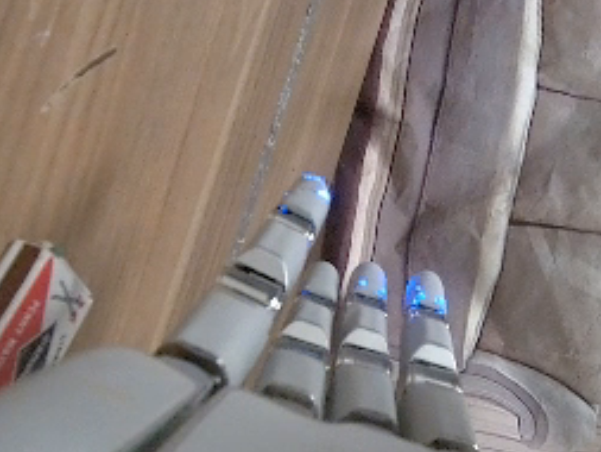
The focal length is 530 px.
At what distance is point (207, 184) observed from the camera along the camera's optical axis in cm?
30.6

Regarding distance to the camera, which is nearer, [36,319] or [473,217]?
[36,319]

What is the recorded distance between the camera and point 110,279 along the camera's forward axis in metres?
0.239

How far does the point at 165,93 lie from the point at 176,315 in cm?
12.0

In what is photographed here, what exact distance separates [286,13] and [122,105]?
0.166 m

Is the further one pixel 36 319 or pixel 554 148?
pixel 554 148

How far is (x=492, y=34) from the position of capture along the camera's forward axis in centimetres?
67.4

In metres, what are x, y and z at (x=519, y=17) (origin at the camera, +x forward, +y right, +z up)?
(0.670, 0.284, 0.247)

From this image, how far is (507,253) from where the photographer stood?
1.970 ft

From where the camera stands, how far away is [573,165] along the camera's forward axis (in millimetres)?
603

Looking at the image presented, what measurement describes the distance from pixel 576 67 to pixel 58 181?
2.152 ft

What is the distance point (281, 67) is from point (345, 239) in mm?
275

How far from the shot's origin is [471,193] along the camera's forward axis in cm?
63.8

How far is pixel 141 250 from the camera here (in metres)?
0.256

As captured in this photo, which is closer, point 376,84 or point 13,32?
point 13,32

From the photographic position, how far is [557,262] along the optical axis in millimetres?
575

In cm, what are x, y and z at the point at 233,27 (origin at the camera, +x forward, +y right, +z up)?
(28.8, -2.8, 8.8)
